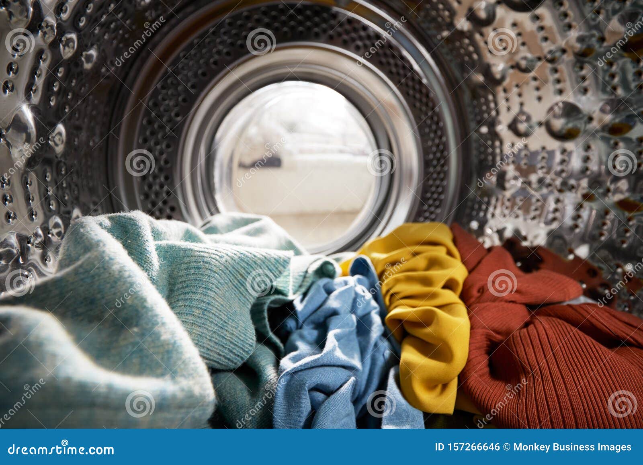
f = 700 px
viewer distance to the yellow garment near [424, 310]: 611 millimeters
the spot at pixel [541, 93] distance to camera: 764 millimeters
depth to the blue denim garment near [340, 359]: 555 millimeters
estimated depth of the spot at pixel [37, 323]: 448 millimeters
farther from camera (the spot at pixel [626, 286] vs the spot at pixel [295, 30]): the spot at pixel [295, 30]
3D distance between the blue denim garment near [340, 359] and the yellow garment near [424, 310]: 99 millimeters
